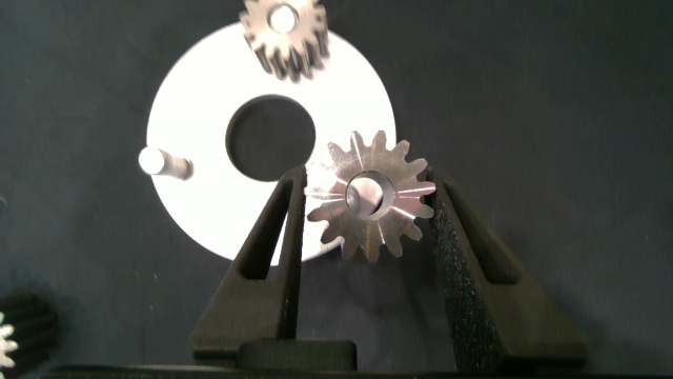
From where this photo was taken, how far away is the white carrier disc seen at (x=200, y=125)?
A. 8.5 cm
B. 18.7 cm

B

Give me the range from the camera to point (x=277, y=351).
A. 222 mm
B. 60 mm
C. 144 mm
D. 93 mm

B

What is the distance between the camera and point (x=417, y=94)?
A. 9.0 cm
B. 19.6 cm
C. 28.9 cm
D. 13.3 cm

B

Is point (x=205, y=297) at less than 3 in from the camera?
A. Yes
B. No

B

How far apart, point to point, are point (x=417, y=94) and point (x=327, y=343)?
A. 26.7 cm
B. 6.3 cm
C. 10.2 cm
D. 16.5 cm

D

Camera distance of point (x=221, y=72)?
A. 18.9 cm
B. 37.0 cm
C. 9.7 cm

A

